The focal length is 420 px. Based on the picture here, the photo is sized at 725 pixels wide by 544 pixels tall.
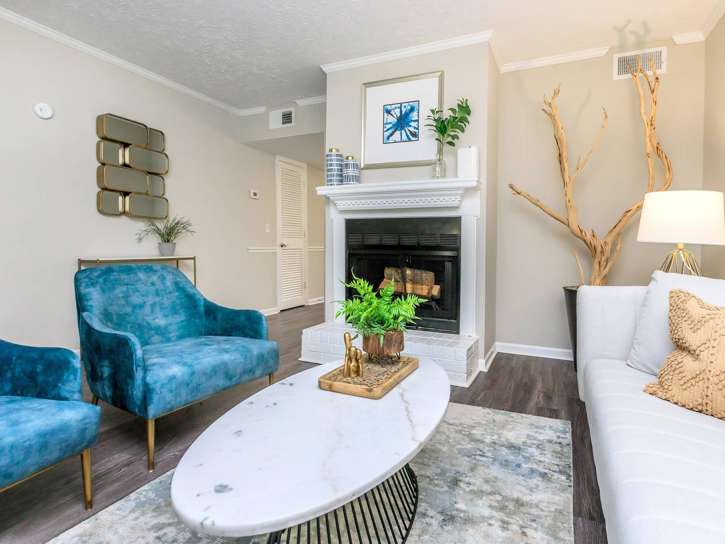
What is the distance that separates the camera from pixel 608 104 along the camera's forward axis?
3329mm

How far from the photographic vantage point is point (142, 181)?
12.6ft

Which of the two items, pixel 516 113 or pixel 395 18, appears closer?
pixel 395 18

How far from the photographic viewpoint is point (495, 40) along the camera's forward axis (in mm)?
3197

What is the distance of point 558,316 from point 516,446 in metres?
1.87

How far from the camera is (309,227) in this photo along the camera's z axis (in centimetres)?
639

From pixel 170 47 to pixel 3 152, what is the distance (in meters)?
1.45

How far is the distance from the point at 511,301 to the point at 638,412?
239 cm

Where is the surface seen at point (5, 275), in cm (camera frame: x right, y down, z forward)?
(-249, 2, 293)

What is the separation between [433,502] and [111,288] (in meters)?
1.88

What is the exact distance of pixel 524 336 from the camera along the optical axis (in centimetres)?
364

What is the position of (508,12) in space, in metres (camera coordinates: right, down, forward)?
(0.99, -1.76, 2.81)

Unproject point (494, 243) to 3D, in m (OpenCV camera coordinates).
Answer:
(1.13, -0.24, 3.56)

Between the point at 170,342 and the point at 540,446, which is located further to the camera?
the point at 170,342

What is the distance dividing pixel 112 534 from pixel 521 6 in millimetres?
3482

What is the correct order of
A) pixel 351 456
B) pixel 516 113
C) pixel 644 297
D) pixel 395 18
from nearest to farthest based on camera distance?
pixel 351 456
pixel 644 297
pixel 395 18
pixel 516 113

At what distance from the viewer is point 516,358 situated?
3.53 m

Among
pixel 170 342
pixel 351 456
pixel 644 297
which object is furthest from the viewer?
pixel 170 342

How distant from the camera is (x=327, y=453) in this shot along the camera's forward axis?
1055 mm

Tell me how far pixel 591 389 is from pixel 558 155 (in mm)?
2254

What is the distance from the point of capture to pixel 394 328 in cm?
168

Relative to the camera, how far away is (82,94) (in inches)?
134

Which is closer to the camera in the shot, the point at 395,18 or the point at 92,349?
the point at 92,349
